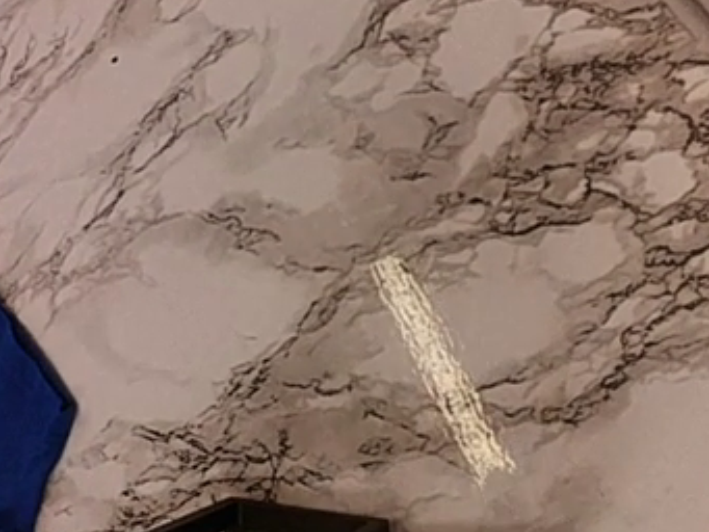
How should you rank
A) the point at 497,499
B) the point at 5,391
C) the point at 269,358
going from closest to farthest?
the point at 497,499 < the point at 269,358 < the point at 5,391

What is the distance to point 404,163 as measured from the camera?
299 mm

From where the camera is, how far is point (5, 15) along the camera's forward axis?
1.400ft

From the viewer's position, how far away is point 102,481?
1.032 feet

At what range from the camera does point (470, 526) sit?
25.5cm

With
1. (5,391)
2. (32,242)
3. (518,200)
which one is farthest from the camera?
(32,242)

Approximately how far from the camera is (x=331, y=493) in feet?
0.907

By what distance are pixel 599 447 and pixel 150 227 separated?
22.5 cm

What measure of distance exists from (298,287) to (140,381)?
8.9 centimetres

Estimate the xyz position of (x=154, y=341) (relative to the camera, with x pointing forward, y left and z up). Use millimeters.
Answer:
(321, 92, -35)

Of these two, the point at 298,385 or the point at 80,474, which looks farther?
the point at 80,474

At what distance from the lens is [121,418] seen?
0.318 meters

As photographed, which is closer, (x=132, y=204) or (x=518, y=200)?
(x=518, y=200)

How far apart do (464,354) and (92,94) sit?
0.822ft

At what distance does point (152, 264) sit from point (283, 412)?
0.098 metres

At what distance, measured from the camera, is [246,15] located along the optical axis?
1.141 ft

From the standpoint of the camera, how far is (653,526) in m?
0.232

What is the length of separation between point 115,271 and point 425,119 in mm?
166

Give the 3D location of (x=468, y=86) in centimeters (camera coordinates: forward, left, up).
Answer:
(29.6, -4.9, 7.6)

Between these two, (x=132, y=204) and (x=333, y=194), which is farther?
(x=132, y=204)

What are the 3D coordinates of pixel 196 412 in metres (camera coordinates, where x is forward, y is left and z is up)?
(0.306, 0.069, -0.064)

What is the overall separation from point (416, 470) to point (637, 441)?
0.084 meters

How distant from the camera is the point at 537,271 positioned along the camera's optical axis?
0.881ft
